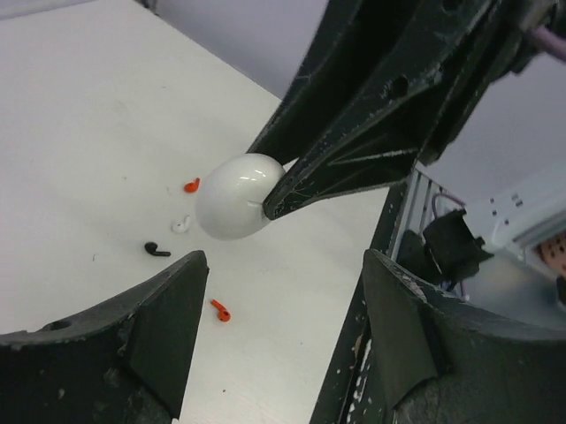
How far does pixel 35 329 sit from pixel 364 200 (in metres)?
0.53

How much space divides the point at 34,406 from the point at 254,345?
38.1 cm

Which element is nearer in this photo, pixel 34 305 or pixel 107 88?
pixel 34 305

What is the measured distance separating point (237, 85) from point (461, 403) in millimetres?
716

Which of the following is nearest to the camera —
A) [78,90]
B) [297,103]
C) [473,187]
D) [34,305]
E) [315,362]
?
[297,103]

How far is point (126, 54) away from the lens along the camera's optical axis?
2.036ft

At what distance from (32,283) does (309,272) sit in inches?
13.05

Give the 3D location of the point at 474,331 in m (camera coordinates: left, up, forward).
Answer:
(-0.035, -0.023, 0.065)

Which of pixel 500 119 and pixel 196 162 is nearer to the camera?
pixel 196 162

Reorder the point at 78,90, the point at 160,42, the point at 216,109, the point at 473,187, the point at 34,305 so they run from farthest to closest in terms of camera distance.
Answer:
the point at 473,187, the point at 160,42, the point at 216,109, the point at 78,90, the point at 34,305

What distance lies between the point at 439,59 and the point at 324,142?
53 millimetres

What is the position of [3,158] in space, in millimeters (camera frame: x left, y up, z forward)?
(346, 64, 414)

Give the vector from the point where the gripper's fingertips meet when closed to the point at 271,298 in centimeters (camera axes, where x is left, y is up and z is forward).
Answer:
(2.1, -9.5, 30.5)

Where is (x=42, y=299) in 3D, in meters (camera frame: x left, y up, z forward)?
(0.249, -0.090, 0.346)

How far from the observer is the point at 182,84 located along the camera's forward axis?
2.082ft

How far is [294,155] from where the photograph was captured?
0.613 feet

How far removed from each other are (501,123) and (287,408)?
63.8cm

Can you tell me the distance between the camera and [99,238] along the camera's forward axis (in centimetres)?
40.6

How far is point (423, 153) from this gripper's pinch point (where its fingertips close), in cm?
9.1

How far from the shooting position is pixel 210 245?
463 millimetres

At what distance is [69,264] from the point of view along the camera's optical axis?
1.232 ft

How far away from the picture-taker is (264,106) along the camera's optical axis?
0.70 meters

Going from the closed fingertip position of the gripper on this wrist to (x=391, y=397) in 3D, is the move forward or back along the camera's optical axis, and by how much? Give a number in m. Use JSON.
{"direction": "back", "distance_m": 0.044}

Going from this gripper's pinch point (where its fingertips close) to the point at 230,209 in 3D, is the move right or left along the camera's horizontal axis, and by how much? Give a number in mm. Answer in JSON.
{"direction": "left", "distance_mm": 23}

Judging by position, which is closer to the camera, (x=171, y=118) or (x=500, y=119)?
(x=171, y=118)

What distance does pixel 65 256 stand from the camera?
14.90 inches

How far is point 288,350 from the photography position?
0.42 m
